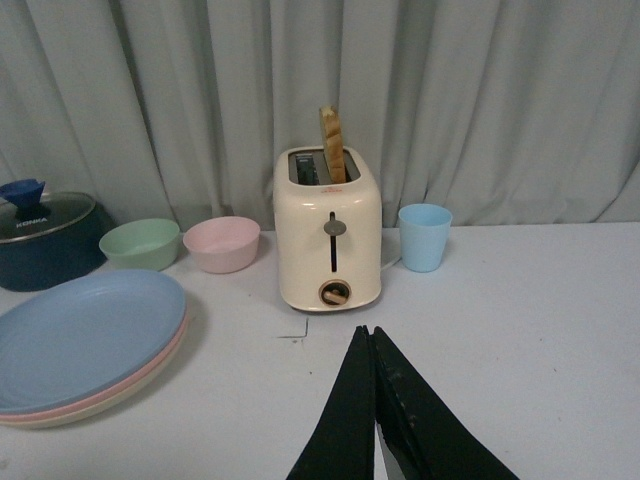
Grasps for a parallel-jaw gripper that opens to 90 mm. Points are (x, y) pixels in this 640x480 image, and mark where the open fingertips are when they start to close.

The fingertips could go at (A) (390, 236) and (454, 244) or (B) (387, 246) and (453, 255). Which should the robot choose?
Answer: A

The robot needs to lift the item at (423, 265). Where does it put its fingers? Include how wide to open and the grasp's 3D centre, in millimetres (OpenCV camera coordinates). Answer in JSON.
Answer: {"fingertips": [[391, 237], [453, 246]], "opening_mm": 86, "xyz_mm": [143, -4, 559]}

